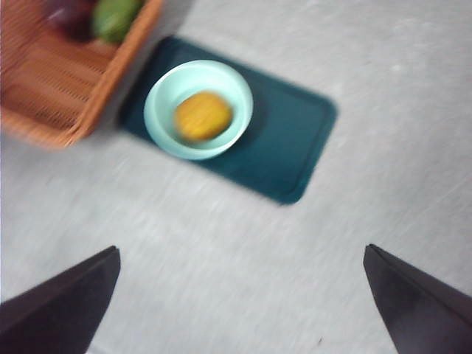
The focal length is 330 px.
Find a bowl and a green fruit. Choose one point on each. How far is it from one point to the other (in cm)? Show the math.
Bowl: at (190, 77), depth ~ 41.8 cm
Green fruit: at (113, 16), depth ~ 42.6 cm
Gap in the image plane ~ 12.7 cm
Depth gap = 42.6 - 41.8 = 0.8 cm
Distance = sqrt(gap in the image plane**2 + depth gap**2) = sqrt(12.7**2 + 0.8**2) = 12.7 cm
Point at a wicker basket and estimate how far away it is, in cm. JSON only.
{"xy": [60, 80], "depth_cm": 45.6}
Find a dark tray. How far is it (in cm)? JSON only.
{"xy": [273, 160], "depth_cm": 43.7}
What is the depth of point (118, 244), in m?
0.414
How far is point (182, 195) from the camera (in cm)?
42.9
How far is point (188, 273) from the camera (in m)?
0.406
